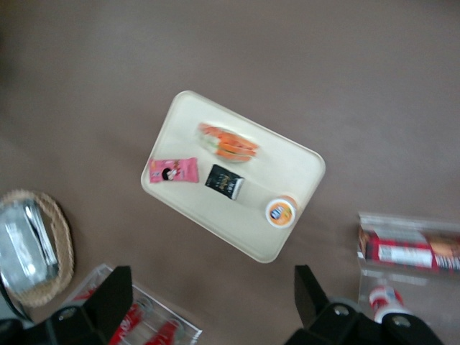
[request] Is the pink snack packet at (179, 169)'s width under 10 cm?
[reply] yes
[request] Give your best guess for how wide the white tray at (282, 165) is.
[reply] 26.8 cm
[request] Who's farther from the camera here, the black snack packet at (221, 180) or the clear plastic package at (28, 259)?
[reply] the clear plastic package
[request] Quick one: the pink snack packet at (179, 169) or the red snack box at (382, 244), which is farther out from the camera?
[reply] the pink snack packet
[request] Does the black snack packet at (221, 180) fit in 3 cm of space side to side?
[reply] no
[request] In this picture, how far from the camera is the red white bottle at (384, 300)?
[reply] 42.7 cm
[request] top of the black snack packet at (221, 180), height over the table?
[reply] 3.0 cm
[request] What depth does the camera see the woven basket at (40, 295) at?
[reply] 77.7 cm
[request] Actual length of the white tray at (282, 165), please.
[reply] 38.4 cm
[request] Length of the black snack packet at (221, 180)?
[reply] 7.5 cm
